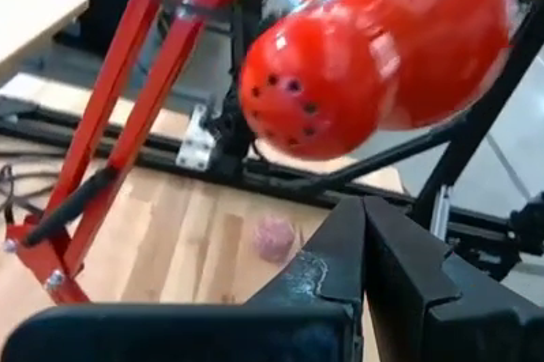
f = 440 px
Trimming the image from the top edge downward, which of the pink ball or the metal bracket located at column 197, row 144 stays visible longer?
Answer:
the pink ball
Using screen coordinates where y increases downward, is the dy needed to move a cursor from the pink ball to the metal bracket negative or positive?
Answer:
negative
